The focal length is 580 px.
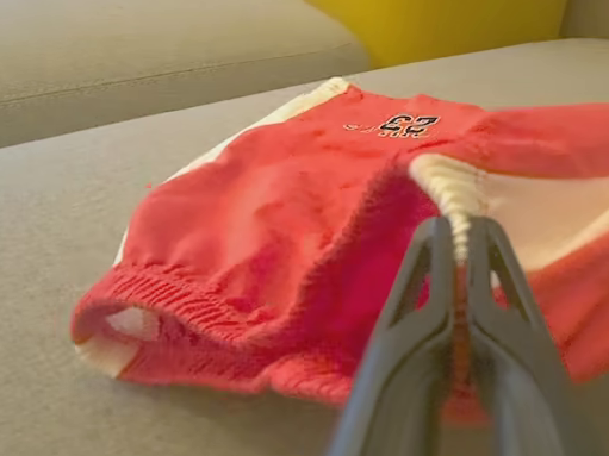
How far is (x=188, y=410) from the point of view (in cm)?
22.8

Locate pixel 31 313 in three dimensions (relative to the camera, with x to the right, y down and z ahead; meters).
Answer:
(-0.106, 0.034, 0.269)

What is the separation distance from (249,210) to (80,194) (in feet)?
0.391

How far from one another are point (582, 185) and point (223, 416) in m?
0.154

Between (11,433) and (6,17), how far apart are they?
1.720 feet

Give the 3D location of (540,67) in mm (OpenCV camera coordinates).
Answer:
(233, -162, 542)

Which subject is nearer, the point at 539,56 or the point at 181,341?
the point at 181,341

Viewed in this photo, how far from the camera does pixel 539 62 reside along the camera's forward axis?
560 mm

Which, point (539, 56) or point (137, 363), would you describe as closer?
point (137, 363)

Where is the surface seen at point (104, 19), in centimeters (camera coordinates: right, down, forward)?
(-19.9, -21.4, 64.3)

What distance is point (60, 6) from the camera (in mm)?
662

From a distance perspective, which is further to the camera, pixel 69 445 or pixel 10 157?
pixel 10 157

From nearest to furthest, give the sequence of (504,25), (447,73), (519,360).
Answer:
(519,360) < (447,73) < (504,25)

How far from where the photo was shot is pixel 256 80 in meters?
0.652

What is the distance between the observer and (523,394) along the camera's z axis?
6.7cm

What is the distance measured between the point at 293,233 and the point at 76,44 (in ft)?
1.469

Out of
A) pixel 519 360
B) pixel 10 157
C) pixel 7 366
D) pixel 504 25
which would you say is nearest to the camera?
pixel 519 360

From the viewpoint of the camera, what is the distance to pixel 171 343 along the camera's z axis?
22.9cm

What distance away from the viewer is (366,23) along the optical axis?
0.775 m

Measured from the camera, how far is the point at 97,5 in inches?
26.40

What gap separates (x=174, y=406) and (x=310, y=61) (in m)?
0.528

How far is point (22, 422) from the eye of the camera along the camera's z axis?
0.750 feet

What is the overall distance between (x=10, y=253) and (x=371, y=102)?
0.226 metres
